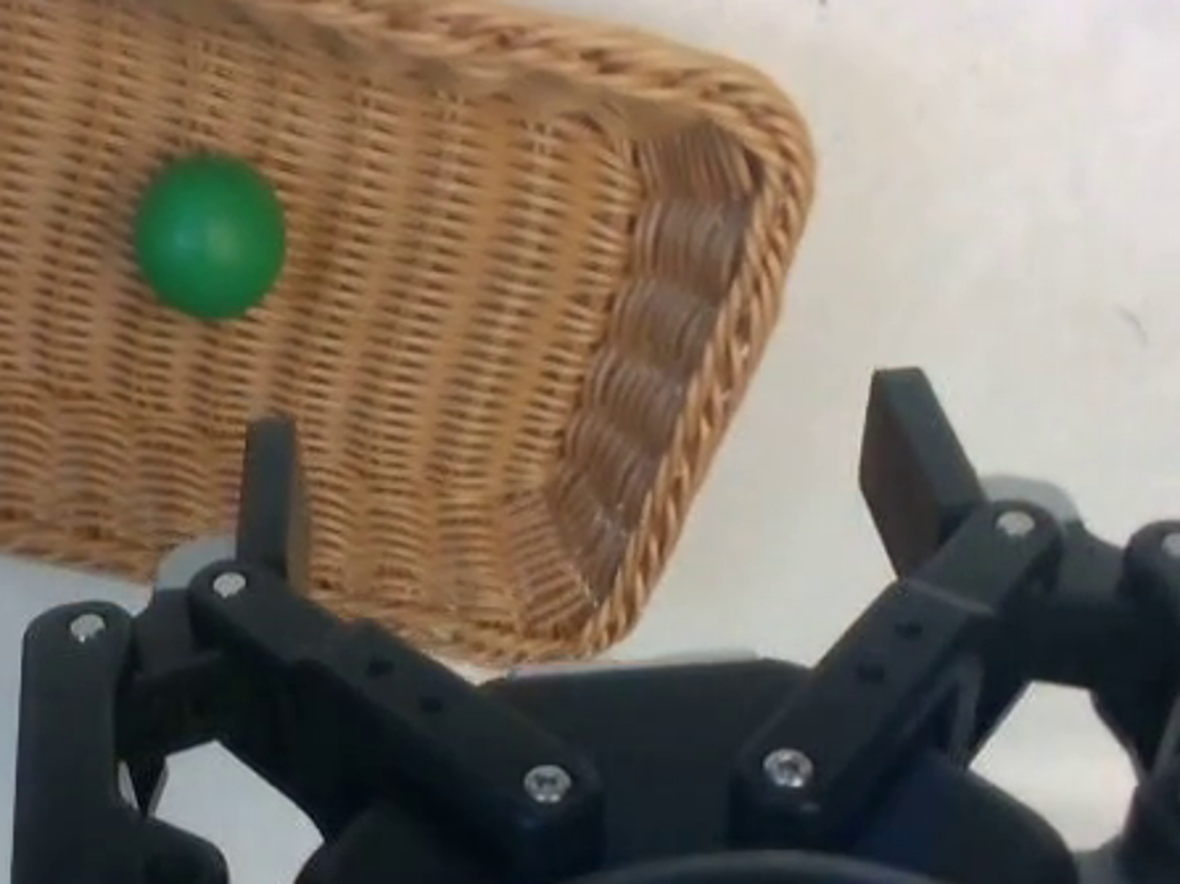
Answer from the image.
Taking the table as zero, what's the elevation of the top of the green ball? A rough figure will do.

45 mm

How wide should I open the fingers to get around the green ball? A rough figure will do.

42 mm

